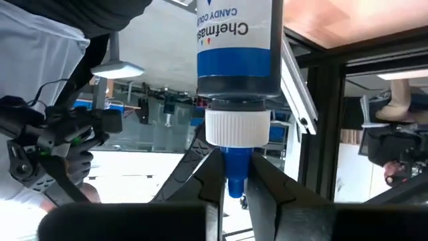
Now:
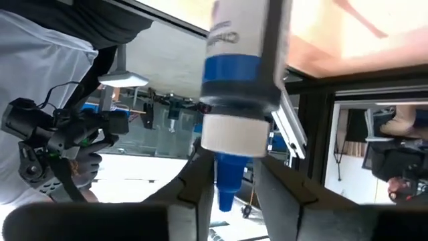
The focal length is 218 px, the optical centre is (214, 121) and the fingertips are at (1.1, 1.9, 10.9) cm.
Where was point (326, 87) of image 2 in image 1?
[337, 57]
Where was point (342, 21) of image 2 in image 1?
out of view
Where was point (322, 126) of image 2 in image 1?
[334, 101]
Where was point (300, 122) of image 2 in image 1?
[311, 96]
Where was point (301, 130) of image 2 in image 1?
[312, 105]
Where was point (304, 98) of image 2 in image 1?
[313, 72]
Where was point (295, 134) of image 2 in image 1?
[306, 108]
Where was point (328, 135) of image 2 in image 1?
[339, 109]
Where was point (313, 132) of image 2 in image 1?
[324, 108]
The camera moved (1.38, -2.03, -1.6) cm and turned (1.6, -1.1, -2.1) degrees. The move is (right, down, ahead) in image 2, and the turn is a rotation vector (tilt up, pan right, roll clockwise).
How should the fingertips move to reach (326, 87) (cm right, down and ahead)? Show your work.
In image 1: (337, 57)
Lens distortion: small
With the camera's turn undone = (337, 57) rotated by (-1.6, 1.1, 2.1) degrees = (344, 68)
Shift in y = 68 - 87 = -19 px
Pixels from centre = 68 - 121 = -53 px
Depth = (focal length * move down - pixels from centre * move ahead) / shift = (218 * (-2.03) - (-53) * (-1.6)) / (-19) = (-442.54 - 84.8) / (-19) = -527.34 / (-19) = 27.8 cm
Right of the camera = (x - centre x) * depth / focal length = (326 - 214) * 27.8 / 218 = 14.3 cm
Down from the camera = (y - centre y) * depth / focal length = (87 - 121) * 27.8 / 218 = -4.3 cm
From the fingertips = (right, down, depth) - fingertips = (14.3, -4.3, 27.8) - (1.1, 1.9, 10.9) = (13.2, -6.2, 16.9) cm
Between the fingers? no
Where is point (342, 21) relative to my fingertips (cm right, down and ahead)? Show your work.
In image 1: out of view, so can't triangulate
Depth: about 14.9 cm
Right of the camera: about 8.9 cm
Down from the camera: about -7.0 cm
From the fingertips = (right, down, depth) - fingertips = (8.9, -7.0, 14.9) - (1.1, 1.9, 10.9) = (7.8, -8.9, 4.0) cm
Between the fingers? no
